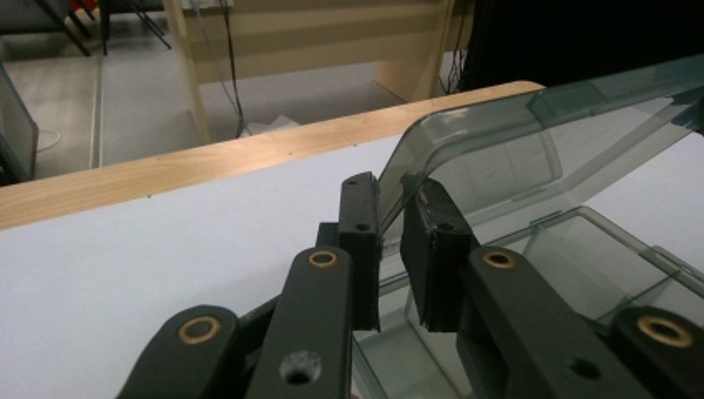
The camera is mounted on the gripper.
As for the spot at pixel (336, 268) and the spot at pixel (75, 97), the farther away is the spot at pixel (75, 97).
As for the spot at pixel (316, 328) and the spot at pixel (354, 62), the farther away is the spot at pixel (354, 62).
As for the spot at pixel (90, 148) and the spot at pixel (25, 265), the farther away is the spot at pixel (90, 148).
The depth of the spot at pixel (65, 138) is 1.67 m.
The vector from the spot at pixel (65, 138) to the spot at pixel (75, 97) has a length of 0.50 m.
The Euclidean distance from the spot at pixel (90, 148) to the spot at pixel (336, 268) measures 1.95 m.
